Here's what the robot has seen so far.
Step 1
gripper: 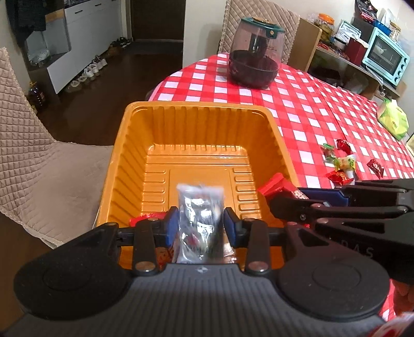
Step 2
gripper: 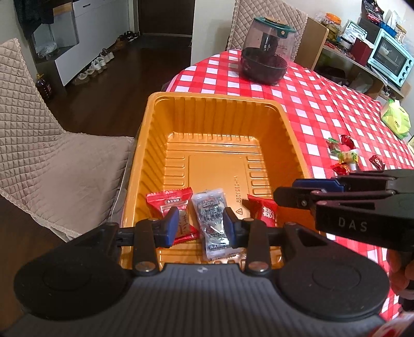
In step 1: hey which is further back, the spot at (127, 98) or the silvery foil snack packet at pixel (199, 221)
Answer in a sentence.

It's the spot at (127, 98).

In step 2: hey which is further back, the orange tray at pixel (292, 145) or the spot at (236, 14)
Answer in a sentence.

The spot at (236, 14) is the more distant one.

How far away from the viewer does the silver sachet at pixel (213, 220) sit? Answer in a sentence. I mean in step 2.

I'd estimate 22.2 centimeters.

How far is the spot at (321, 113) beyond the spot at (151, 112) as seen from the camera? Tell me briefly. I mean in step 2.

15.7 centimeters behind.

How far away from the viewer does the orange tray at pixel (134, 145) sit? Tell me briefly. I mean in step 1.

24.8 centimeters, roughly.

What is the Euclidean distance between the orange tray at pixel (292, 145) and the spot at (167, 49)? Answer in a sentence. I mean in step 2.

It's about 248.0 centimeters.

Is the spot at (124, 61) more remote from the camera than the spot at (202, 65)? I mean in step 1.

yes

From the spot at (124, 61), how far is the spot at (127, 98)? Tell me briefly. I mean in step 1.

Just about 90.4 centimeters.

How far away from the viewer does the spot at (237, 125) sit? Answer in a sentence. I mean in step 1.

The depth is 29.2 centimeters.

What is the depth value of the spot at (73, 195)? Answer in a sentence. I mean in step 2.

Its depth is about 56.7 centimeters.

